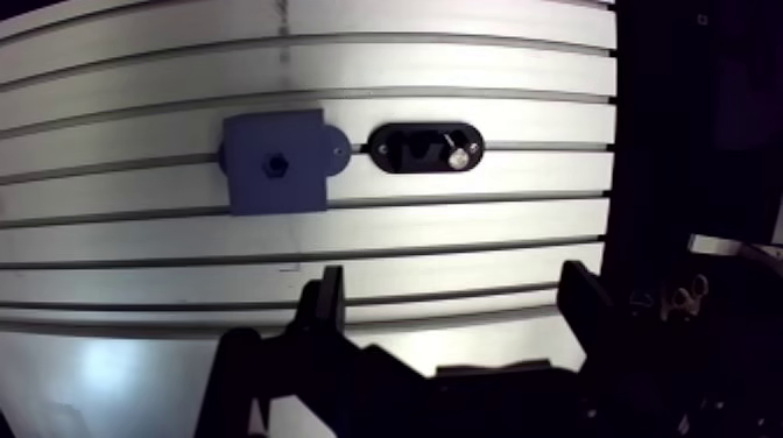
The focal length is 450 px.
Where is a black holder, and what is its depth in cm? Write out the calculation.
Position in the image: (425, 147)
Edge pixels: (365, 147), (484, 147)
Size in pixels = 484 − 365 = 119 px
Actual size ≈ 10.6 cm
Distance = focal length × actual size / size in pixels = 450 × 10.6 / 119 = 40.1 cm
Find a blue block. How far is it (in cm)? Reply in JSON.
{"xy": [276, 163], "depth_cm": 33.0}
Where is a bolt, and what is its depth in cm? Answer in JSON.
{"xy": [459, 157], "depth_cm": 35.3}
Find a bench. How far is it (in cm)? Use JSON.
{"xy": [466, 233], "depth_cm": 42.6}
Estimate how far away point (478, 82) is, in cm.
38.5
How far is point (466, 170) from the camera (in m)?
0.398
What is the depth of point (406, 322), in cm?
44.8
